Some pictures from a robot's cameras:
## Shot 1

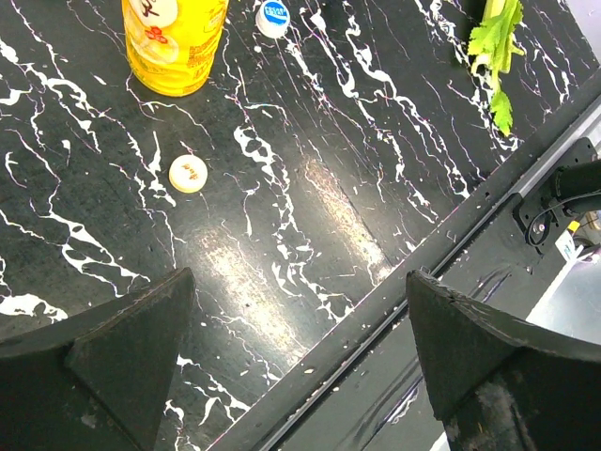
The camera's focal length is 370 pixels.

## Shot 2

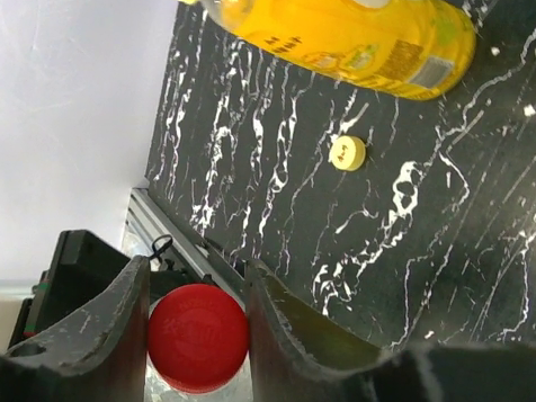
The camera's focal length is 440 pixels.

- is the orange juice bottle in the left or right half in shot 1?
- Left
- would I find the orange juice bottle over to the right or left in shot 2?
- Right
